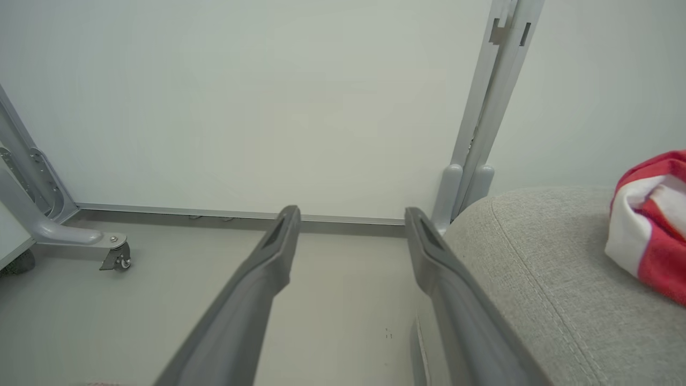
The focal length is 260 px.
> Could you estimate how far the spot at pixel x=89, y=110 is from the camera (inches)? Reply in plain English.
Looks like 21.5 inches.
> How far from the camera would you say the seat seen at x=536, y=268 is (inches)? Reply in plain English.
Roughly 8.7 inches from the viewpoint.
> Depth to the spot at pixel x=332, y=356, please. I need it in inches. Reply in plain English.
That's 19.1 inches.
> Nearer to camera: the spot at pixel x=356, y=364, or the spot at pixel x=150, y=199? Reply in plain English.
The spot at pixel x=356, y=364 sits closer.
